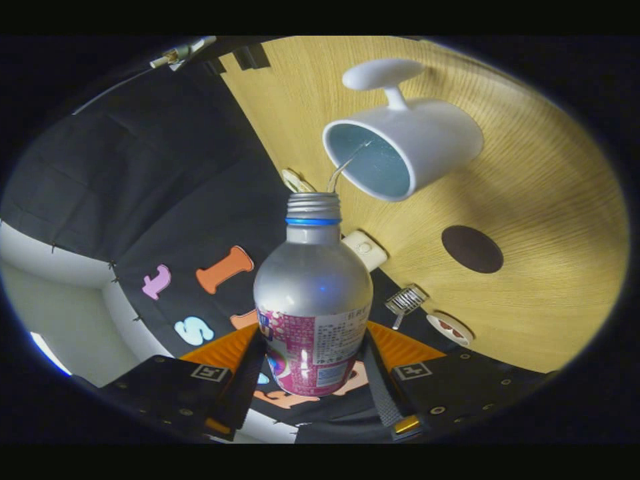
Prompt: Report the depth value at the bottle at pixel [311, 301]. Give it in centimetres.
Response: approximately 9.5 cm

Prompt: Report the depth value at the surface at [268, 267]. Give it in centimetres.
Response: approximately 10.7 cm

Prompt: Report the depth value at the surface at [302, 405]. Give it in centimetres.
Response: approximately 61.7 cm

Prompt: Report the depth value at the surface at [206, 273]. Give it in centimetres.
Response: approximately 69.0 cm

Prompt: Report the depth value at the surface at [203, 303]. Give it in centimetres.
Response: approximately 68.3 cm

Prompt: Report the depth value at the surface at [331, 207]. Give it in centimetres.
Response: approximately 10.7 cm

